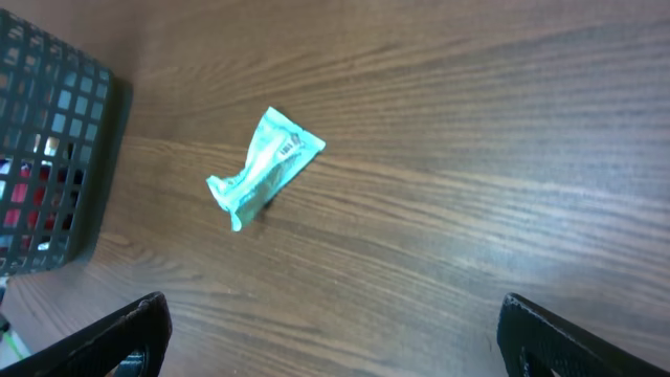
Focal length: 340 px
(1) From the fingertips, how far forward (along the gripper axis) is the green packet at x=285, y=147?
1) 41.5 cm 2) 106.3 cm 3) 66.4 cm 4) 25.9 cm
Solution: 4
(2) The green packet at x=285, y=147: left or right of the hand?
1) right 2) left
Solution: 2
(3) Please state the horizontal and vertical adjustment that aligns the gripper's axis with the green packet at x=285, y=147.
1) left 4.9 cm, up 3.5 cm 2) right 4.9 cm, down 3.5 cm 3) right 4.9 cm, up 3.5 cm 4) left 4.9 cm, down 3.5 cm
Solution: 4
